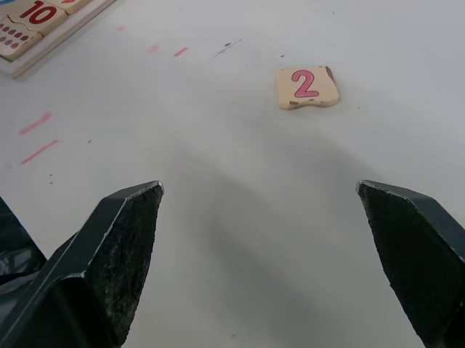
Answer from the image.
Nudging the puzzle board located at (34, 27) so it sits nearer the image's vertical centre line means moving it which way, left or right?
right
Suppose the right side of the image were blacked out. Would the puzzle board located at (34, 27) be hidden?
no
